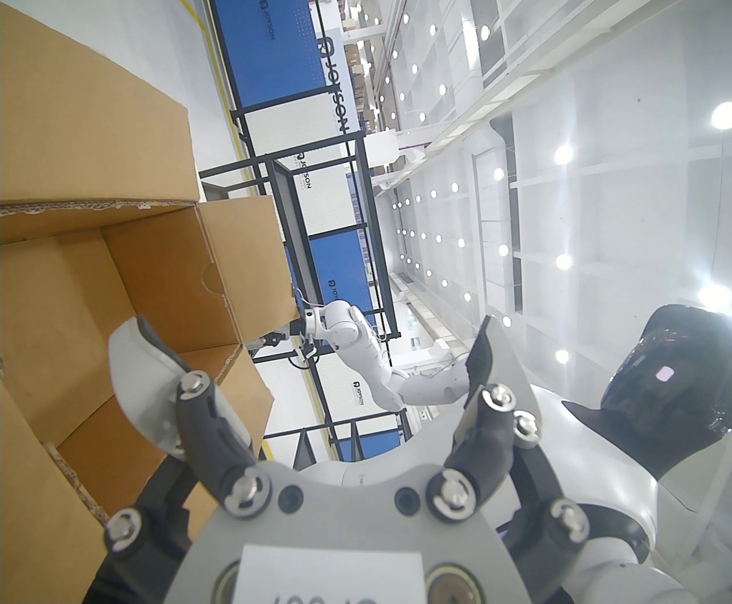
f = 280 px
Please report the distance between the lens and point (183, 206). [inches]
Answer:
14.7
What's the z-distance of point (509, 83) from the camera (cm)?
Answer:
425.2
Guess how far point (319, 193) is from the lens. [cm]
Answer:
297.0
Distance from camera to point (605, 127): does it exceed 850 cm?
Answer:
No
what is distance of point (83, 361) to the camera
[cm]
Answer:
32.2
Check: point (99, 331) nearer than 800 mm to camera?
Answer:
Yes
